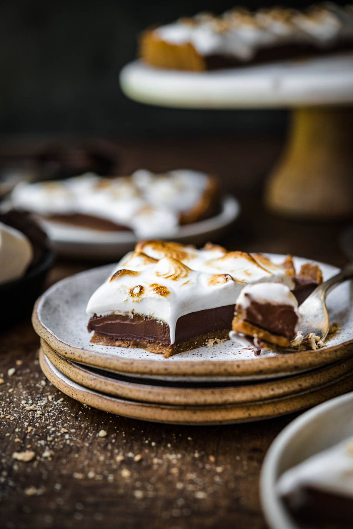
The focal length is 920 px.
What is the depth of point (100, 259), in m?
0.708
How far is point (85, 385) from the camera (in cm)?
46.7
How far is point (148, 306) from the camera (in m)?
0.484
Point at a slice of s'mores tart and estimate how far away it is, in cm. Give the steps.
Position in the image: (176, 296)
Endpoints: (90, 318), (290, 267)
Span in pixels = √((290 − 90)² + (318 − 267)²) = 206 px
Real span ≈ 11.1 cm
Distance = focal length × real span / span in pixels = 920 × 11.1 / 206 = 49.6 cm
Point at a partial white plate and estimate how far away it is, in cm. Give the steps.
Position in the image: (127, 239)
Endpoints: (53, 246), (239, 214)
Span in pixels = √((239 − 53)² + (246 − 214)²) = 189 px
Real span ≈ 14.5 cm
Distance = focal length × real span / span in pixels = 920 × 14.5 / 189 = 70.6 cm
